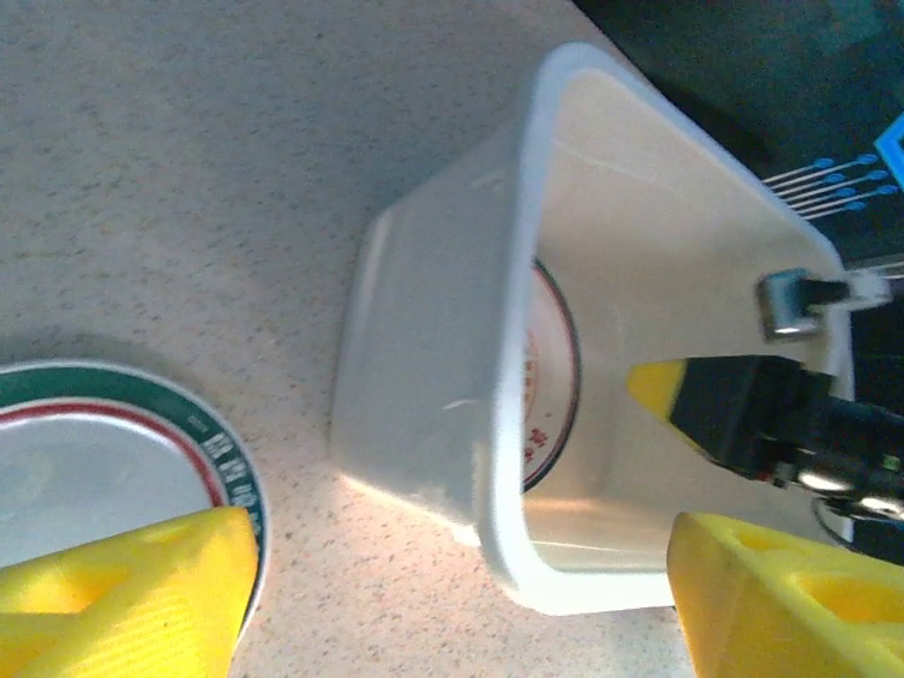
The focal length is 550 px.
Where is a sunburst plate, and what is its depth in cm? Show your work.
Pixel: (552, 375)
Edge pixels: (550, 469), (552, 282)
Apparent size = √((552 - 550)² + (469 - 282)²) = 187 px
Real size ≈ 13.9 cm
Distance from the camera = focal length × real size / apparent size = 550 × 13.9 / 187 = 40.9 cm
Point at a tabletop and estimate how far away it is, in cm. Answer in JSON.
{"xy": [212, 170], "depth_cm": 30.4}
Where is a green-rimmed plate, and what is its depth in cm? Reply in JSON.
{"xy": [100, 466], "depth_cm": 25.7}
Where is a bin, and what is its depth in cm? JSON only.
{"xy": [424, 383], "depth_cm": 24.1}
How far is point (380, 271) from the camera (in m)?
0.327
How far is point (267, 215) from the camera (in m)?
0.321
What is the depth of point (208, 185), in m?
0.302
